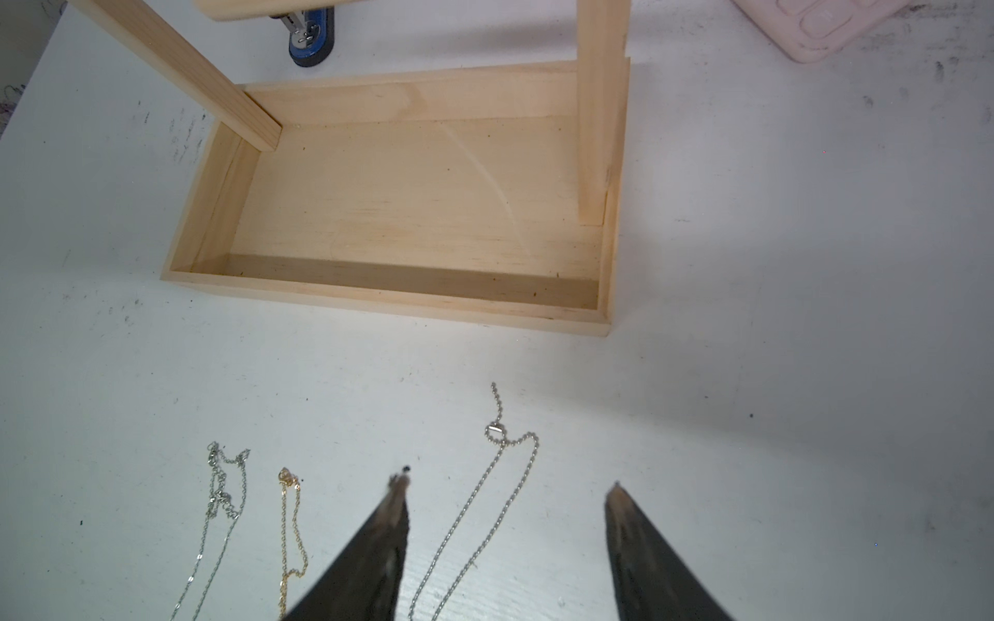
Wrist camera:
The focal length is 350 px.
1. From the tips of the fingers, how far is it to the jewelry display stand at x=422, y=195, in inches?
roughly 8.3 in
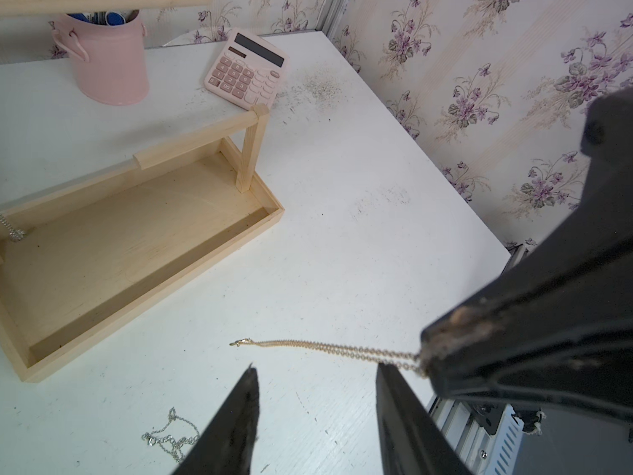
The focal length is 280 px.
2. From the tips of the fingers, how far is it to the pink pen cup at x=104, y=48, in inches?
roughly 17.6 in
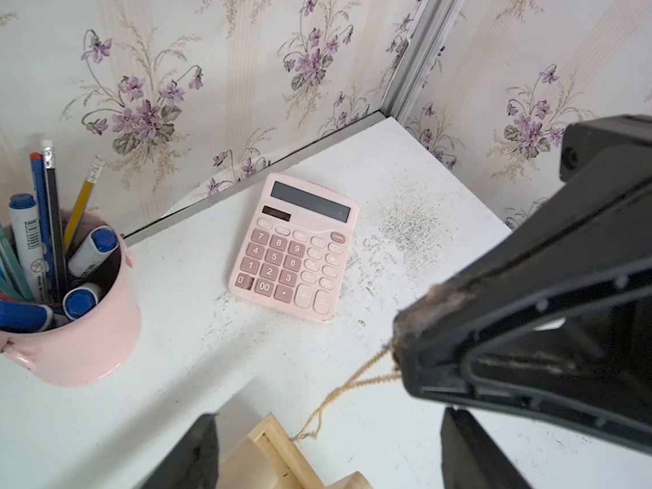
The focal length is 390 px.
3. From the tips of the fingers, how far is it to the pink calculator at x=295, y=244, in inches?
roughly 13.8 in
